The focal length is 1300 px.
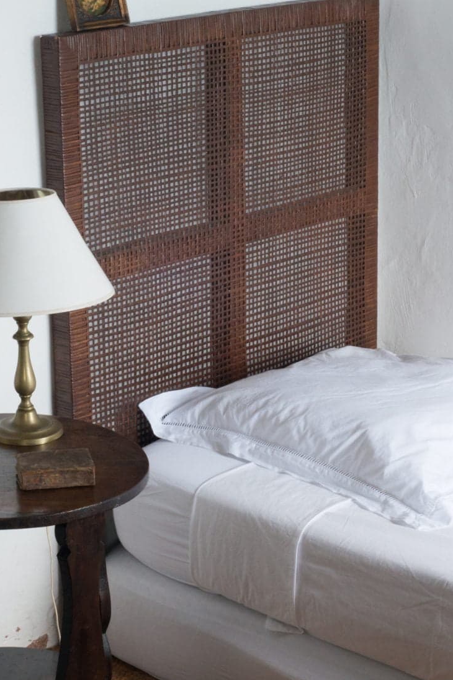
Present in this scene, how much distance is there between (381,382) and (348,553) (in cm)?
57

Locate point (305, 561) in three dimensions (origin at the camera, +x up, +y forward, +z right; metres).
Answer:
(-0.41, 2.43, 0.15)

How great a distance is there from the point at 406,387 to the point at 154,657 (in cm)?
78

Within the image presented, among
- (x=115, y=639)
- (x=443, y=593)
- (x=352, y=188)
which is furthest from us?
(x=352, y=188)

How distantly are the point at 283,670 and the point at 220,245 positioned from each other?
3.19ft

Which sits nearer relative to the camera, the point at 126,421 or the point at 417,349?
the point at 126,421

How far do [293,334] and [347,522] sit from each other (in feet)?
2.82

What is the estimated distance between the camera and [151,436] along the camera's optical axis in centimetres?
290

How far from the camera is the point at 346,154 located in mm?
3271

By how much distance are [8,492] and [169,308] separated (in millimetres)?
841

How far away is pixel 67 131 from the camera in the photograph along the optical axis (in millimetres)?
2559

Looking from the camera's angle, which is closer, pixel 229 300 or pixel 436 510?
pixel 436 510

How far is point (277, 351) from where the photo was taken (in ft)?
10.5

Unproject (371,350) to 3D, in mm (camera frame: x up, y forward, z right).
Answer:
(-25, 3162, 351)

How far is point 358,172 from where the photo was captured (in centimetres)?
331

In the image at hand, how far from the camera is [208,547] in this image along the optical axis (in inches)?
101

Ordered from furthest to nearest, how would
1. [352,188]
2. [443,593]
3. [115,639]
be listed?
[352,188] > [115,639] > [443,593]

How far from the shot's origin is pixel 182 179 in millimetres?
2844

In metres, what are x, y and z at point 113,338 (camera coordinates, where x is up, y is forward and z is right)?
(0.00, 2.74, -0.24)

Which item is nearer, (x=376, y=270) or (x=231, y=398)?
(x=231, y=398)

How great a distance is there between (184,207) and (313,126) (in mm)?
471

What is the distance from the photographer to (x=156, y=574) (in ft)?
8.90

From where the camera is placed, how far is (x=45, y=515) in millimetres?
2037
